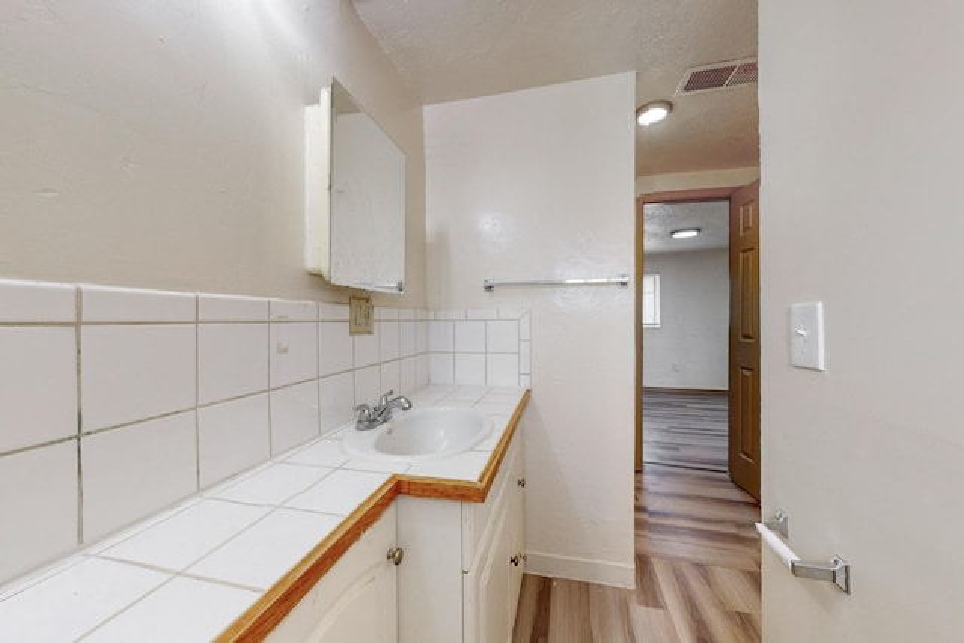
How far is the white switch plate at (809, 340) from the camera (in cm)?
54.2
